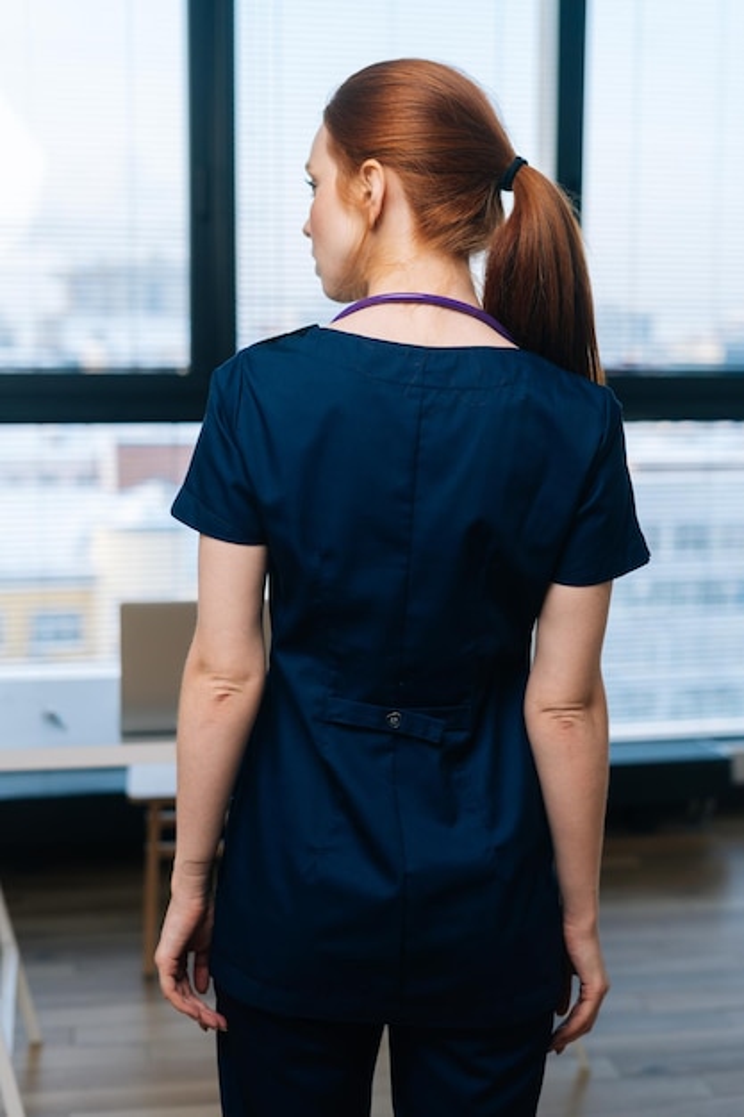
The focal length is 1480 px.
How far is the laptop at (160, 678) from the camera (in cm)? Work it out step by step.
Edges: (158, 602), (158, 737)
Real size ~ 27.8 cm
Apparent size = 737 - 602 = 135 px
Distance = focal length * real size / apparent size = 1480 * 27.8 / 135 = 304.8 cm
